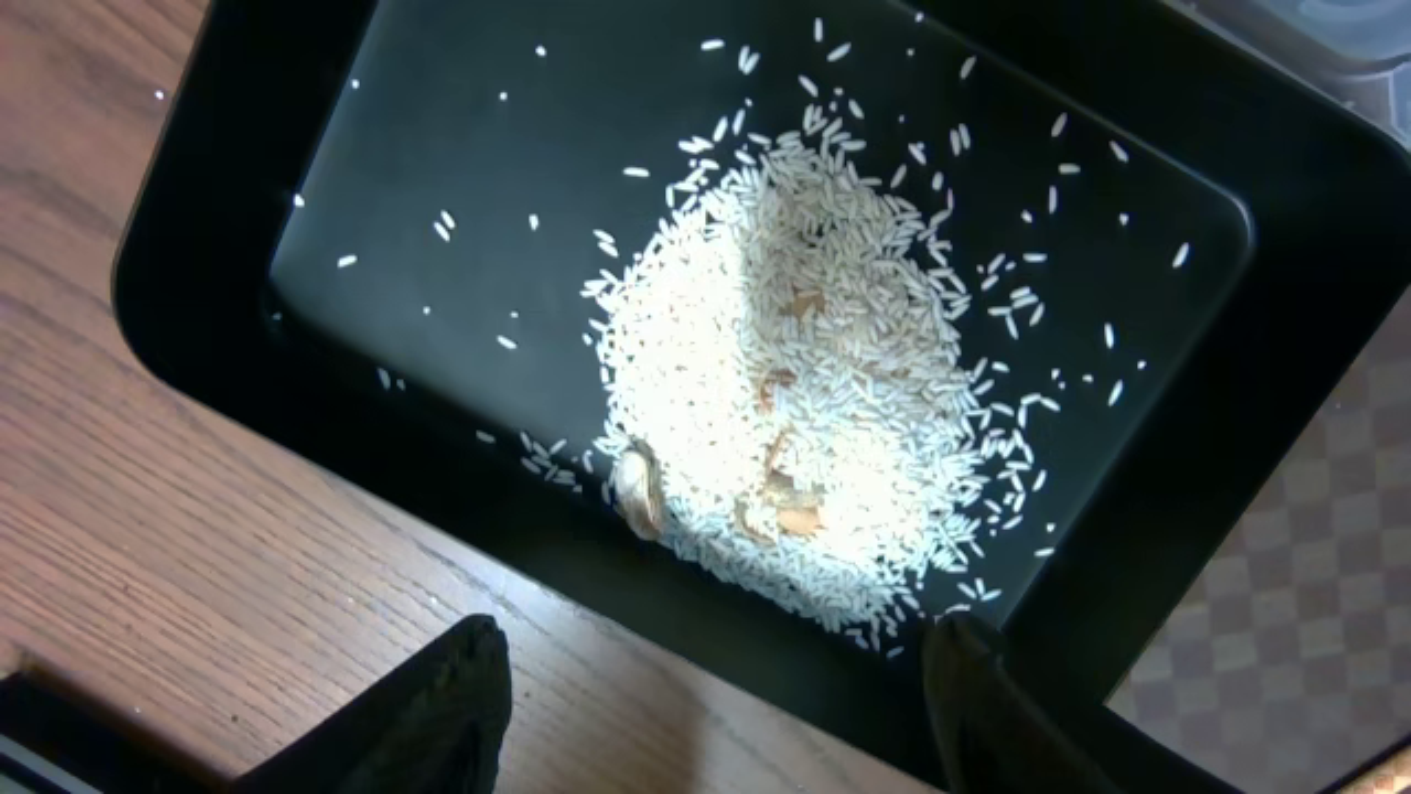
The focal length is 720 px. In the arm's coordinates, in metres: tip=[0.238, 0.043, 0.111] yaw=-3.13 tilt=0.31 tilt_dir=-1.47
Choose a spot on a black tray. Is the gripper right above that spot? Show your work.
Black tray: at (1275, 177)
Where the gripper would land: (718, 454)
Error right in the image ≈ 0.142 m
Error up in the image ≈ 0.078 m
Image right, in the arm's axes = (cos(yaw), sin(yaw)) = (cos(-3.13), sin(-3.13)) = (-1.000, -0.012)
Image up, in the arm's axes = (-sin(yaw), cos(yaw)) = (0.012, -1.000)
Move = error right × image right + error up × image up = 0.142 × (-1.000, -0.012) + 0.078 × (0.012, -1.000) = (-0.141, -0.080) m
Target = tip + move = (0.238, 0.043) + (-0.141, -0.080) = (0.097, -0.037) m
Length of the move = √((-0.141)² + (-0.080)²) = 0.162 m
Lined up (within 0.02 m)? 0.162 ≥ 0.02, so no
